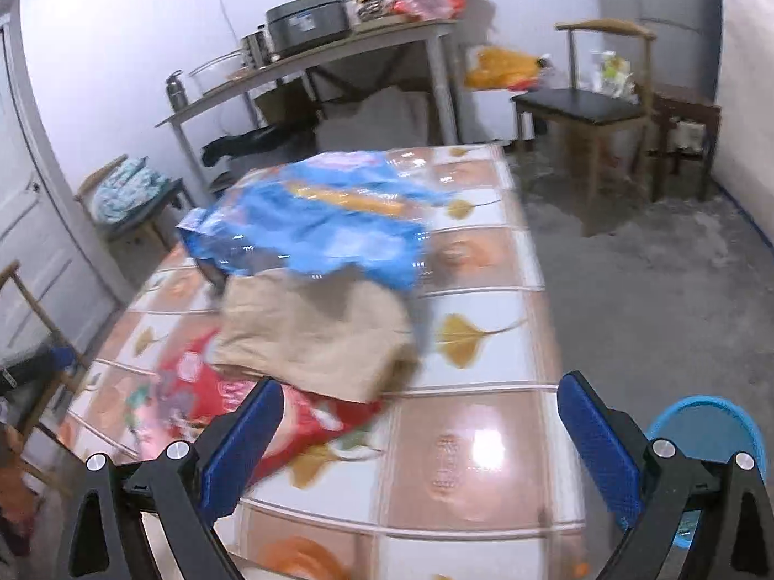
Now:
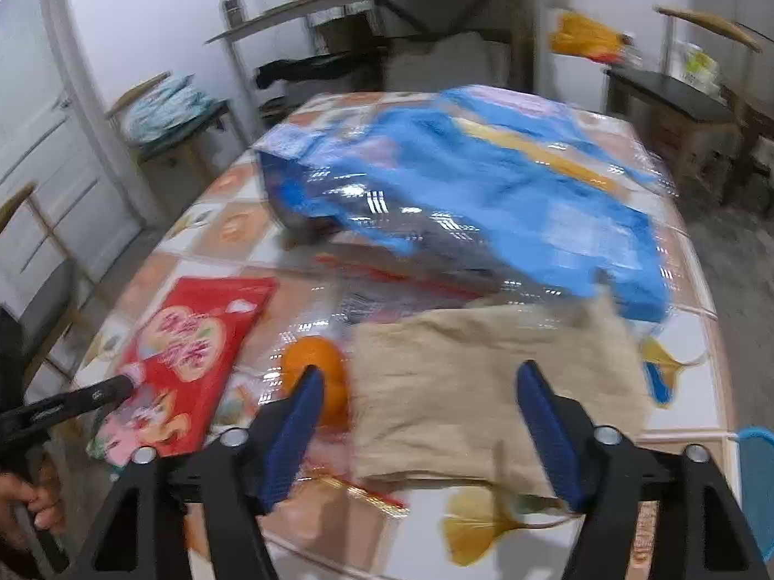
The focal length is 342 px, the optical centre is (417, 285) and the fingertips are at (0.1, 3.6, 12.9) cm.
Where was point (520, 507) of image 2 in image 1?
[337, 444]
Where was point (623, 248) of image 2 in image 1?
[385, 249]
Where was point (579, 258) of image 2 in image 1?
[342, 259]
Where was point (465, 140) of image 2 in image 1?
[292, 200]
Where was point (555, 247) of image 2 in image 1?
[330, 257]
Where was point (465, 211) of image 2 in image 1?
[281, 246]
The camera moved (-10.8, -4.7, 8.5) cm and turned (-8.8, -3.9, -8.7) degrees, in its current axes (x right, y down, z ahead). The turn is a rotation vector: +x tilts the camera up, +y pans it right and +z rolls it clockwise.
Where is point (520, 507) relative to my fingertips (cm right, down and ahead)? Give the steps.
Same point in image 1: (337, 444)
Lens distortion: too large to triangulate
Depth by eye ≈ 14.3 cm
Right of the camera ≈ 5.3 cm
Down from the camera ≈ 11.5 cm
From the fingertips = (right, down, depth) − fingertips = (5.3, 11.5, 14.3) − (0.1, 3.6, 12.9) = (5.2, 7.9, 1.4) cm
Between the fingers? no
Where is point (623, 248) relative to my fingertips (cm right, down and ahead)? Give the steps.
Same point in image 1: (385, 249)
Lens distortion: too large to triangulate
Depth by eye ≈ 16.6 cm
Right of the camera ≈ 11.5 cm
Down from the camera ≈ -2.1 cm
From the fingertips = (right, down, depth) − fingertips = (11.5, -2.1, 16.6) − (0.1, 3.6, 12.9) = (11.4, -5.7, 3.7) cm
Between the fingers? no
